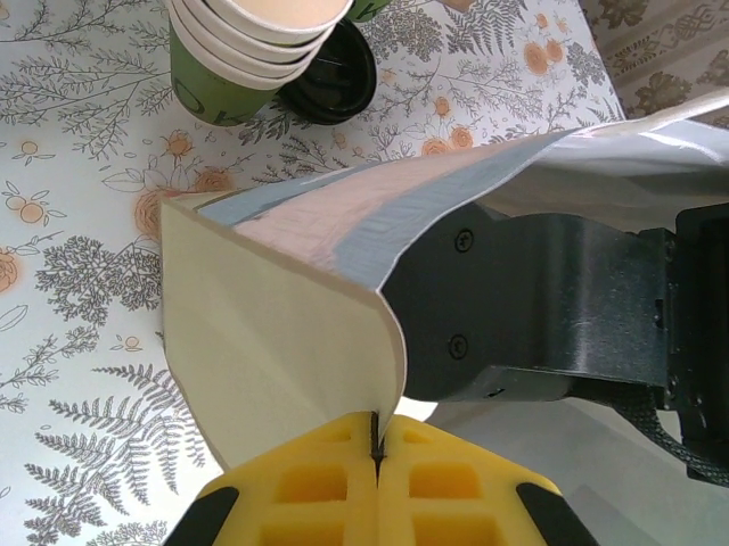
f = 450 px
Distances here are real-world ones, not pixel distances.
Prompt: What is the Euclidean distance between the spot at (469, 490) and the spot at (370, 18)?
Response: 0.42 metres.

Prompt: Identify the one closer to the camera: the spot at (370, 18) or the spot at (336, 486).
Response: The spot at (336, 486).

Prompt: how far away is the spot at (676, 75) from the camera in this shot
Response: 0.61 metres.

